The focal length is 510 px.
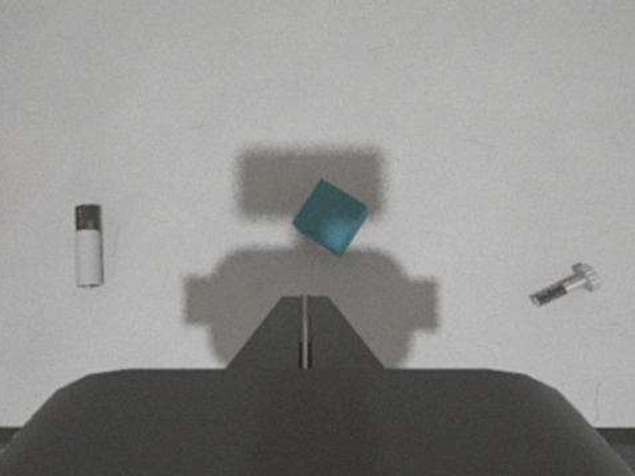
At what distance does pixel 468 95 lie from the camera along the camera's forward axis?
0.308 meters

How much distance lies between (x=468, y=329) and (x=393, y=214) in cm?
7.6

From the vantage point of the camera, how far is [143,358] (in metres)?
0.302

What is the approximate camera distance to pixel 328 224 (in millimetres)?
274

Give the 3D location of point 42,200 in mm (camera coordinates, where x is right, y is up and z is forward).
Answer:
(-179, 24, 328)

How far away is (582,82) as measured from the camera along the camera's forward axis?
0.989ft

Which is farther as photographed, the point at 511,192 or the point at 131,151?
the point at 131,151

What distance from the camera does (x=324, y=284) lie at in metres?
0.298

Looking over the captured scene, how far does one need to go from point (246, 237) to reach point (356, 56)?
0.132m

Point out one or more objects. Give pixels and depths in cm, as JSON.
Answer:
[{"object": "battery", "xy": [87, 246], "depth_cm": 30.4}, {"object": "cube", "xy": [331, 217], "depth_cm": 27.4}, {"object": "bolt", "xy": [581, 280], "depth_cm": 27.3}]

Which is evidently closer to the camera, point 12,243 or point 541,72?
point 541,72

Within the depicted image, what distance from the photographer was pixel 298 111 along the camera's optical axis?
0.318 metres

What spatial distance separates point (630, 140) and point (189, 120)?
0.259 metres

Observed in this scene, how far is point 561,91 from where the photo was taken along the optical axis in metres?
0.302

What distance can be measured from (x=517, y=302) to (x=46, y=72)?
335 mm

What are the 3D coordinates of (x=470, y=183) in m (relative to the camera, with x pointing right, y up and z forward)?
(0.088, 0.031, 0.299)

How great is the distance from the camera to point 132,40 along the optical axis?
34.1 centimetres
